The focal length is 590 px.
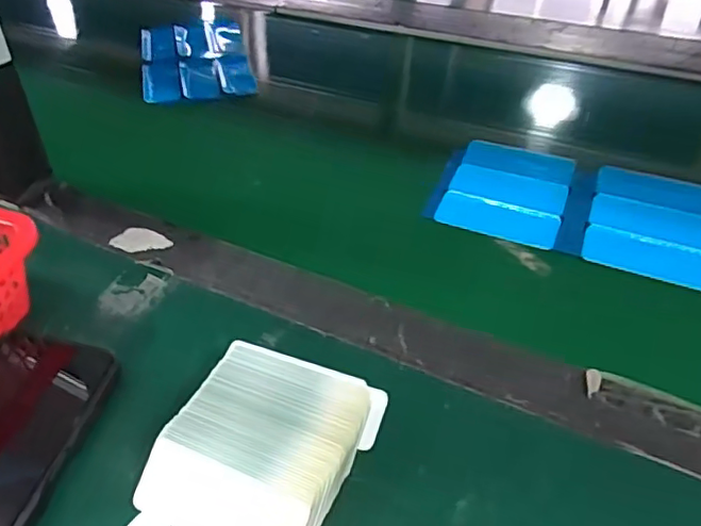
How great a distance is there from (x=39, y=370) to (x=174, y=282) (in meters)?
0.102

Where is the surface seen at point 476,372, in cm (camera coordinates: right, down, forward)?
(6.8, 6.1, 34.4)

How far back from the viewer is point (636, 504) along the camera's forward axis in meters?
0.297

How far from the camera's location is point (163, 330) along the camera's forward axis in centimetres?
35.3

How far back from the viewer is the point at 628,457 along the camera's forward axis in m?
0.315

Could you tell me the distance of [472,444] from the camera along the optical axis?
1.027 ft

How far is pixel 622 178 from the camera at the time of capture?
0.500 m

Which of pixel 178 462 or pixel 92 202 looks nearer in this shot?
pixel 178 462

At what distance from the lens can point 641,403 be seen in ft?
1.112

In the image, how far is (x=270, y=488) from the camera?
266 millimetres

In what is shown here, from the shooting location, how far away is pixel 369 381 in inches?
12.75

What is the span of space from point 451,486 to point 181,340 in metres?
0.171

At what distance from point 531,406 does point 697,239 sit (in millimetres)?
204

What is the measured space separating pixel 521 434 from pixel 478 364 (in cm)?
4.5

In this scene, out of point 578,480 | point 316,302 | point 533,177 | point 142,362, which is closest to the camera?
point 578,480

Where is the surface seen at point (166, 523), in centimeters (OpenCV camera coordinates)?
(-8.4, 11.9, 25.8)

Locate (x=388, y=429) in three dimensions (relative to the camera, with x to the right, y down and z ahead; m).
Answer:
(0.019, 0.087, 0.312)

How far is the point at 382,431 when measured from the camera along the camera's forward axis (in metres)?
0.310

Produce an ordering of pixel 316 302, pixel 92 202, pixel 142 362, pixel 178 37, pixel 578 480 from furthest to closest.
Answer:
pixel 178 37 → pixel 92 202 → pixel 316 302 → pixel 142 362 → pixel 578 480

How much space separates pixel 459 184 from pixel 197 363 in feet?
0.845

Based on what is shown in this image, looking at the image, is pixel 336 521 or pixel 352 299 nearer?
pixel 336 521

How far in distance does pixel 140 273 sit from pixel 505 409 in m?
0.242
